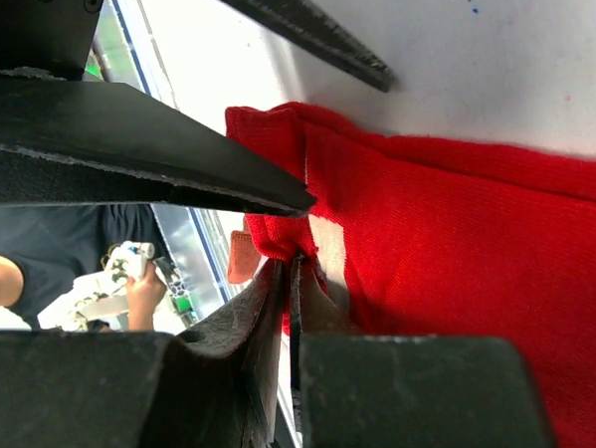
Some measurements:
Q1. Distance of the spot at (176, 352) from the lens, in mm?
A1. 37 millimetres

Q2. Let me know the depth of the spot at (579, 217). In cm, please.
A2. 6.1 centimetres

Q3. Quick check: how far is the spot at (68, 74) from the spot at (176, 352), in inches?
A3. 4.3 inches

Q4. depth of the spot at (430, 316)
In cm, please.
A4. 9.3 centimetres

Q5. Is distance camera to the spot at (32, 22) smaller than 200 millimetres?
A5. yes

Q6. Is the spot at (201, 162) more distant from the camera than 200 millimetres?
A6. no

